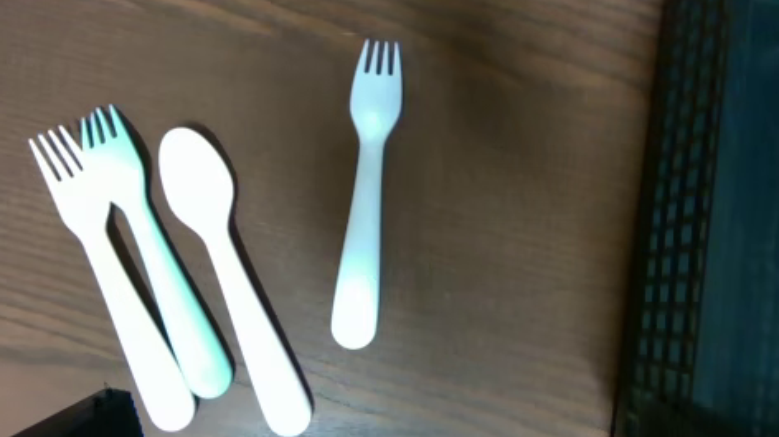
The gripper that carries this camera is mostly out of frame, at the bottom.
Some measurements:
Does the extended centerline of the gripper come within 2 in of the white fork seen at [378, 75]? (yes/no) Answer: Yes.
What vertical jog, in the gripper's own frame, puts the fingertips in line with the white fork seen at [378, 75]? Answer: 0.9 in up.
